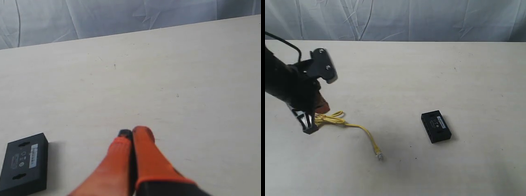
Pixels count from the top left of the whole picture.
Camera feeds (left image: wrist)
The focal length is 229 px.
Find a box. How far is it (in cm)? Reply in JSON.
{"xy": [23, 166], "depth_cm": 30.2}
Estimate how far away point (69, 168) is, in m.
0.32
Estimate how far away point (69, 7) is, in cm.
74.9
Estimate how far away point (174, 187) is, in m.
0.07
